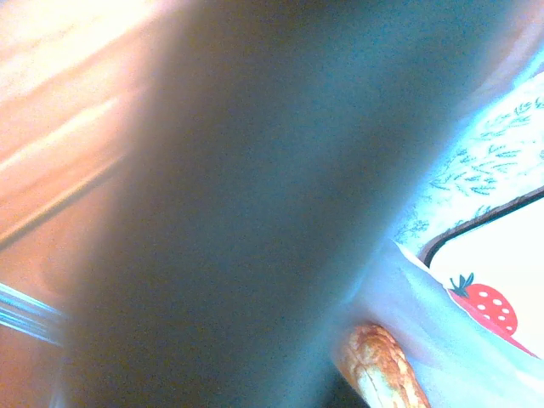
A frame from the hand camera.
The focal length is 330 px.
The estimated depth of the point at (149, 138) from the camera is 43.3 cm.
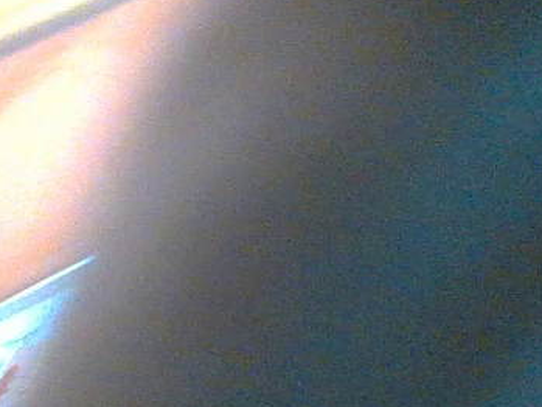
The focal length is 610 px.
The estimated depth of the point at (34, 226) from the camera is 50.2 cm.
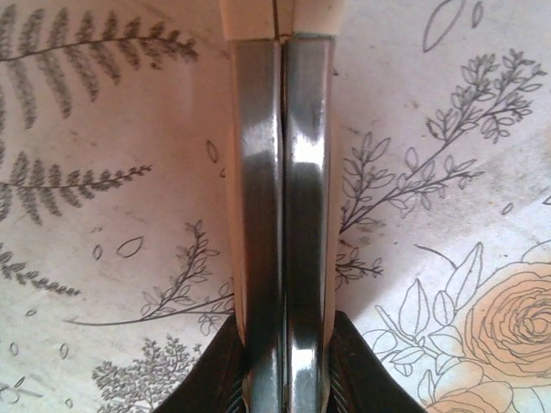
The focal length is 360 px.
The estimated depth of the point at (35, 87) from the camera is 7.8 cm.
